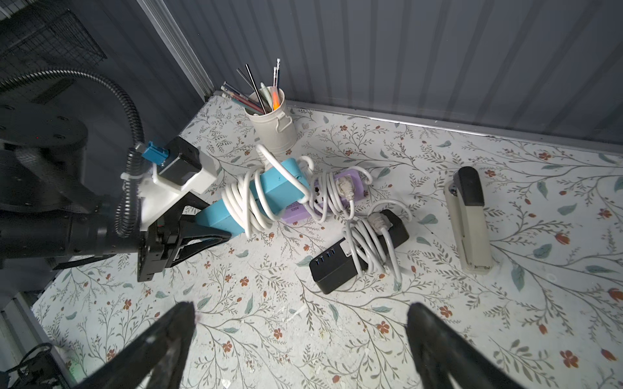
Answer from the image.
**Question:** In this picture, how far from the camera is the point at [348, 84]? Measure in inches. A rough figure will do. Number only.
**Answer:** 21

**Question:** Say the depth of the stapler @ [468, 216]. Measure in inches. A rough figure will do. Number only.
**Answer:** 13

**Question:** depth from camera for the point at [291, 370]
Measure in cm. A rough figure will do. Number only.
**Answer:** 32

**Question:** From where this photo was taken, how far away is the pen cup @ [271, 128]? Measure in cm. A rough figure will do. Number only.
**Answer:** 48

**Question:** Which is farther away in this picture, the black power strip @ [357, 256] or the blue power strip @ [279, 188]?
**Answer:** black power strip

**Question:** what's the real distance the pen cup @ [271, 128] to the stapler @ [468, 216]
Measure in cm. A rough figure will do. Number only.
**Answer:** 38

